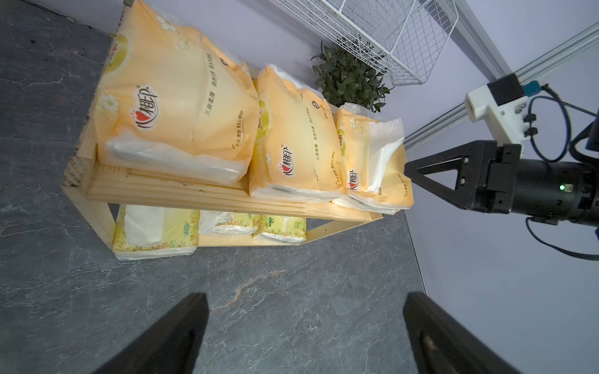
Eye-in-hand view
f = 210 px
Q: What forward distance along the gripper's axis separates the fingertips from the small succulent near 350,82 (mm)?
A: 412 millimeters
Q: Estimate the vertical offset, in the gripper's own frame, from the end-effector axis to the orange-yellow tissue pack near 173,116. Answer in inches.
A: Up 2.4 inches
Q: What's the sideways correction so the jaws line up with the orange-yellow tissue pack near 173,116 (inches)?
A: Left 3.5 inches
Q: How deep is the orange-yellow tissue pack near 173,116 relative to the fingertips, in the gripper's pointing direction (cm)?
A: 8.9 centimeters
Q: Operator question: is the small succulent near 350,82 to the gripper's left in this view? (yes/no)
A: No
